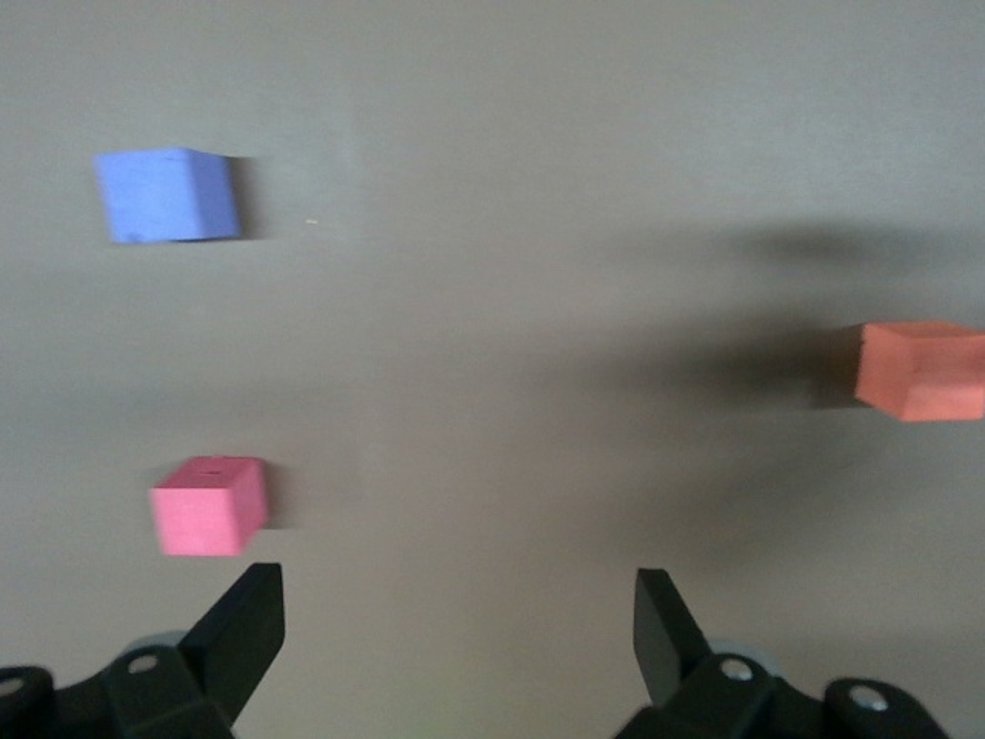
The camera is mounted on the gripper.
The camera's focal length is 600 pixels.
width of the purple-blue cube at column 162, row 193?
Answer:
58 mm
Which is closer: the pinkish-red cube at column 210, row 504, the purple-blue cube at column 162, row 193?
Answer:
The purple-blue cube
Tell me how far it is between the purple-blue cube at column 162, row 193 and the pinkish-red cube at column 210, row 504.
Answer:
231 mm
